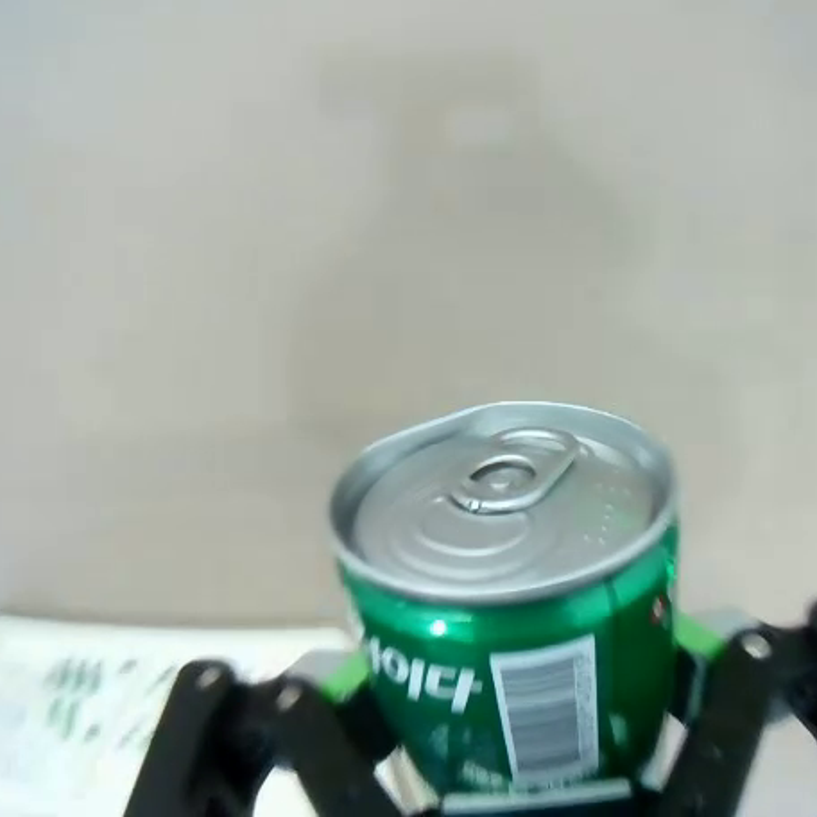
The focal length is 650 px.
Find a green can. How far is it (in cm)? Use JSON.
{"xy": [509, 529], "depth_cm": 10.7}
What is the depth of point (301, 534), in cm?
29.7
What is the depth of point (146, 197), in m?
0.236
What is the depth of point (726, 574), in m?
0.318
